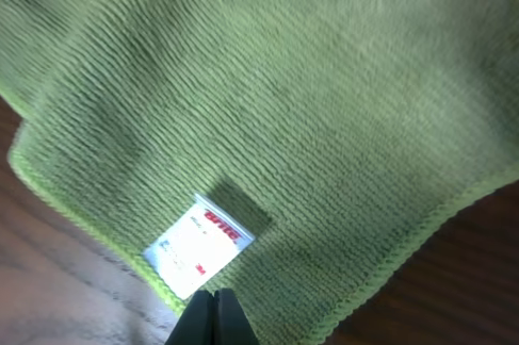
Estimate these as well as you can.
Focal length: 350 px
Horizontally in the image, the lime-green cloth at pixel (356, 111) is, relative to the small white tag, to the right.
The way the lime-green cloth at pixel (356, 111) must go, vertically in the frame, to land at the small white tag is down.
